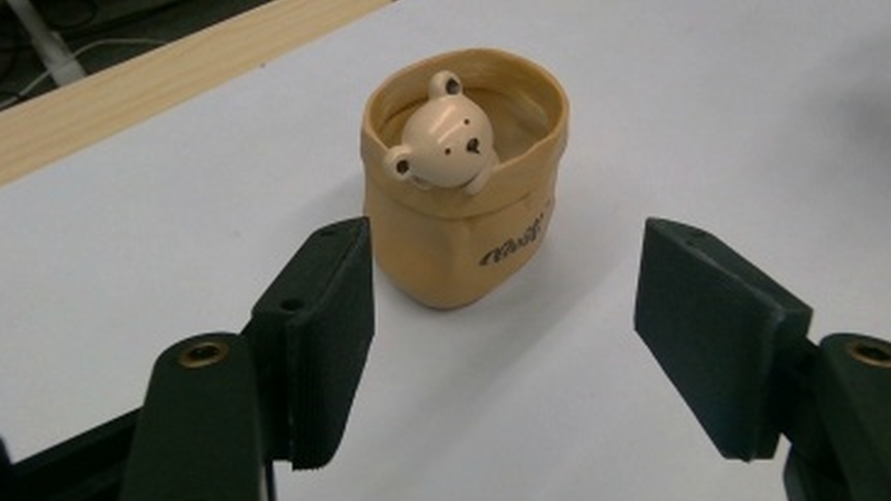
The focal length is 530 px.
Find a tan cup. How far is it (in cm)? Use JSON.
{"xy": [456, 239], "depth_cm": 19.2}
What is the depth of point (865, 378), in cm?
6.6
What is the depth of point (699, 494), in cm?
18.9
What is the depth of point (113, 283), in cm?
23.6
